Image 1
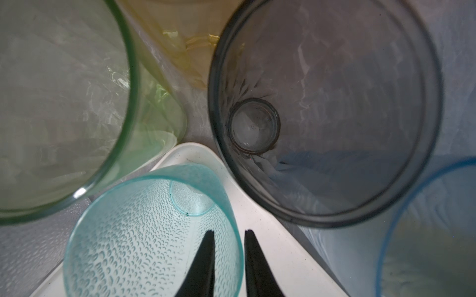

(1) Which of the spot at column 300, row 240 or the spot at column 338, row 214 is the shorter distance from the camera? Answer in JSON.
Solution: {"result": "spot at column 338, row 214"}
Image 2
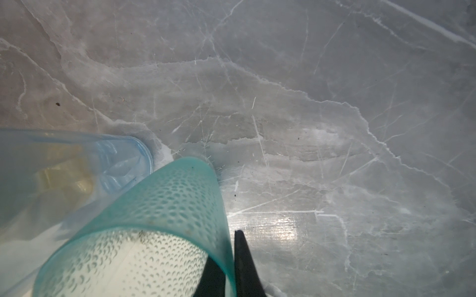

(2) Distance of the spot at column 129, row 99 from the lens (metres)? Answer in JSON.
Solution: {"result_m": 0.179}
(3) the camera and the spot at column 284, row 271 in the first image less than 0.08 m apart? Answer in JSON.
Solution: {"result": false}
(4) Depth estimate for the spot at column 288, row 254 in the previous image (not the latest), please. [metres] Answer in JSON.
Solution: {"result_m": 0.199}
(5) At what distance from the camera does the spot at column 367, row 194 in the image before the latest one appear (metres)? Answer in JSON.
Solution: {"result_m": 0.064}
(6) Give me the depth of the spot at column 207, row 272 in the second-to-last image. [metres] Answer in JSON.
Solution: {"result_m": 0.067}
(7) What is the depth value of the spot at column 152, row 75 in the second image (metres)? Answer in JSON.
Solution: {"result_m": 0.175}
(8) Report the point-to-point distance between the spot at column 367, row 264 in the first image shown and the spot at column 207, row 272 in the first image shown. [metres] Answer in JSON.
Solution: {"result_m": 0.060}
